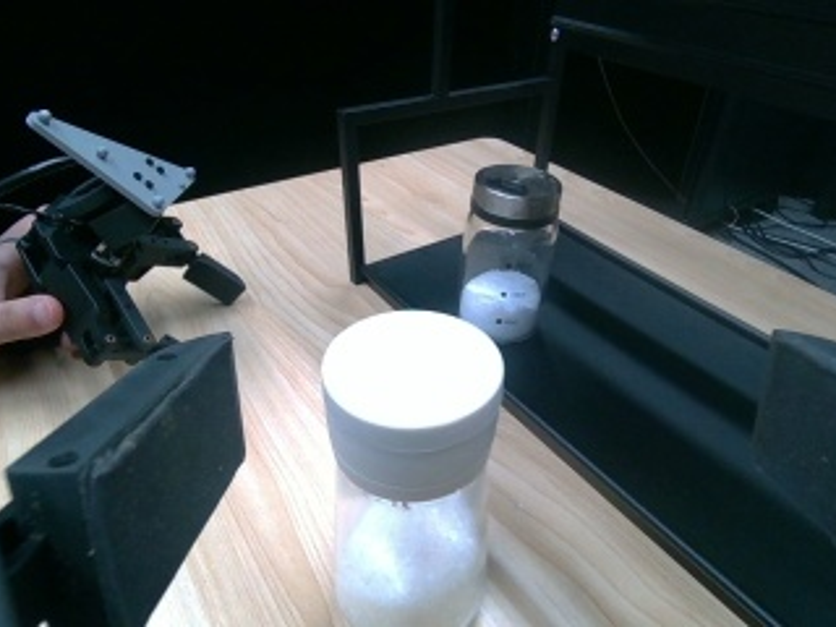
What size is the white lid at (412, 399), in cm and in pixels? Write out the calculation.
Real size ≈ 5.3 cm
Edge pixels: (412, 312), (412, 500)
Size in the image = 500 - 312 = 188 px
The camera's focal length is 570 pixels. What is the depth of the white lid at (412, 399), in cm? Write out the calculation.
Depth = focal length * real size / size in the image = 570 * 5.3 / 188 = 16.1 cm
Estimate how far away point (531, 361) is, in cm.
34.8
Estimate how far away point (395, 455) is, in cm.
14.3
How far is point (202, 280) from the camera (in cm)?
37.8
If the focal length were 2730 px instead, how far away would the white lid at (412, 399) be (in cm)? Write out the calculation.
Depth = focal length * real size / size in the image = 2730 * 5.3 / 188 = 77.0 cm
